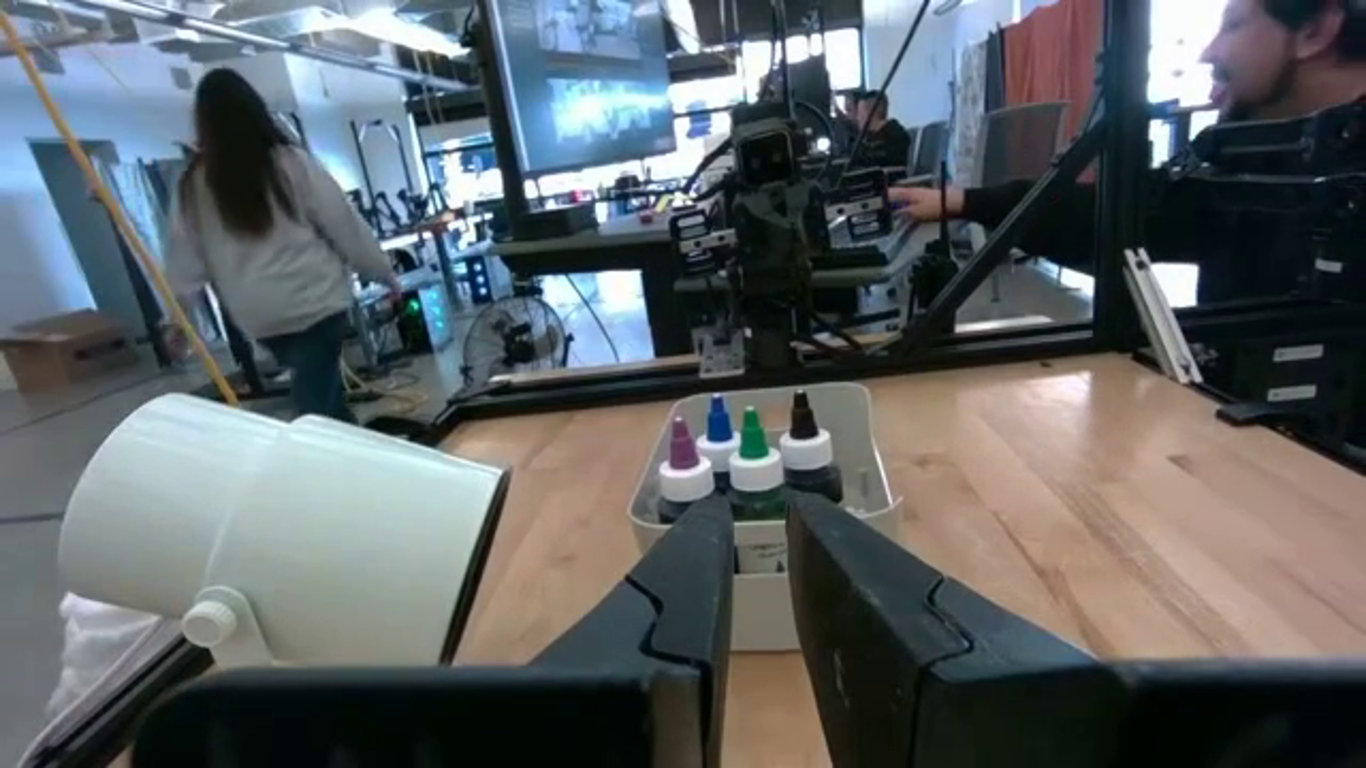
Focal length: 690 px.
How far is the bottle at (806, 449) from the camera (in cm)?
35.8
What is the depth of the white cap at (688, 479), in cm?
35.2
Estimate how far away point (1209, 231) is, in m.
0.829
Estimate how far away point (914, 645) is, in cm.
6.2
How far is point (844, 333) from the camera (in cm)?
80.2
